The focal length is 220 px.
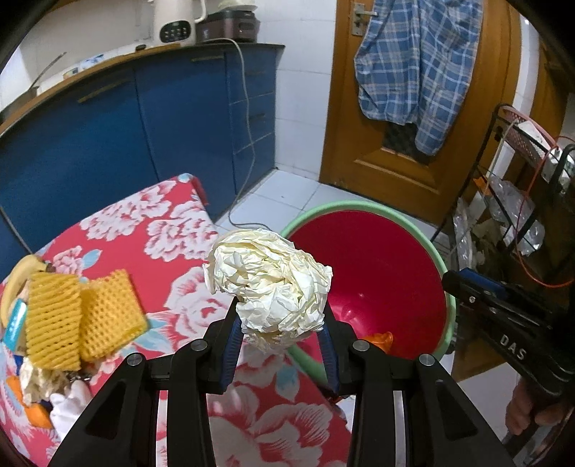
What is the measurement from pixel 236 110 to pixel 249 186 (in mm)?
455

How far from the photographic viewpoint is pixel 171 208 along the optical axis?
276 millimetres

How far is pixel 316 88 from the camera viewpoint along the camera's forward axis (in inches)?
35.26

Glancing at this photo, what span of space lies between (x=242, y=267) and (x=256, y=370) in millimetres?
102

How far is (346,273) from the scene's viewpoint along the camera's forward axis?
398 mm

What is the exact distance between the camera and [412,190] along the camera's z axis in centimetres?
100.6

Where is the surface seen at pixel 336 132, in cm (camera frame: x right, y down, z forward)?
(27.0, -57.1, 99.6)

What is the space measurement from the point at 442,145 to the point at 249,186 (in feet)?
3.36

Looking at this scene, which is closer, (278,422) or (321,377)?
(278,422)

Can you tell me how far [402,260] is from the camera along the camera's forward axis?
312 millimetres

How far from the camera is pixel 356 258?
1.193 feet

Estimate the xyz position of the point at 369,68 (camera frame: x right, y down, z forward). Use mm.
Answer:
(366, -750, 661)

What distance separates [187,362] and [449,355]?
960 mm

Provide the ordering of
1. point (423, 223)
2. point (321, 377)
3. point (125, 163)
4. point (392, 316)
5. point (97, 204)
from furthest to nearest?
point (423, 223) → point (125, 163) → point (97, 204) → point (392, 316) → point (321, 377)

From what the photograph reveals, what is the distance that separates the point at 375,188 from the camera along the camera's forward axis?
1.12 m

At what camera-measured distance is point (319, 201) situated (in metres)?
1.16

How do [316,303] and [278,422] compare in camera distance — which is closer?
[316,303]

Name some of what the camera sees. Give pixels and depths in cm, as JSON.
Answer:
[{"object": "floral tablecloth", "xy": [155, 230], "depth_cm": 24.8}]
